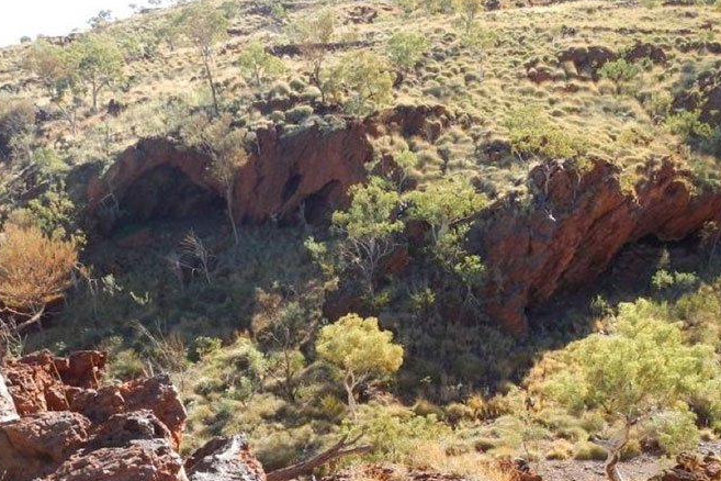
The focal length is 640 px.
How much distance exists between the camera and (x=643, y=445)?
18463 millimetres

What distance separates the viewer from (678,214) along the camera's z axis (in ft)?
99.5

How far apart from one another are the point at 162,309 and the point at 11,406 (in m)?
22.0

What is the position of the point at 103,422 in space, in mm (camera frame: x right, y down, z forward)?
(-3038, 2148, 7496)

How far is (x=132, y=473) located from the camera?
249 inches

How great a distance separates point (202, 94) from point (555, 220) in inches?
988

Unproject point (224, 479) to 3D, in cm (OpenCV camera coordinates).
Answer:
(-166, 291, 773)

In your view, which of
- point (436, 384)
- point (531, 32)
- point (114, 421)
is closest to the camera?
point (114, 421)

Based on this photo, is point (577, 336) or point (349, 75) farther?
point (349, 75)

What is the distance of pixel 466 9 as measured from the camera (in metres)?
50.3

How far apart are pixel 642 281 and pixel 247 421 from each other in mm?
18565

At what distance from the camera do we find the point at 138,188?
118ft

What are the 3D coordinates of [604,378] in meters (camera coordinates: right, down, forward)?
(5.39, 3.05, 14.16)

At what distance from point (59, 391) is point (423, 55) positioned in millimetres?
39115

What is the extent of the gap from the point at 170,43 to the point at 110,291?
1625 inches

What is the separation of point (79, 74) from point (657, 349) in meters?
46.5

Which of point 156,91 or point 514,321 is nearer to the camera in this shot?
point 514,321

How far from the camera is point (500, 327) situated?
85.0ft

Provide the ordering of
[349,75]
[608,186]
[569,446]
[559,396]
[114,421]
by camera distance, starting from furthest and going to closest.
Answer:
[349,75]
[608,186]
[569,446]
[559,396]
[114,421]

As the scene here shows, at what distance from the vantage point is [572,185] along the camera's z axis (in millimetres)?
28077

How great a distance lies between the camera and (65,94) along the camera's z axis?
170 ft

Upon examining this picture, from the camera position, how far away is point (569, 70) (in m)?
41.1

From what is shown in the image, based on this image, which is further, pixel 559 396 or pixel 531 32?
pixel 531 32
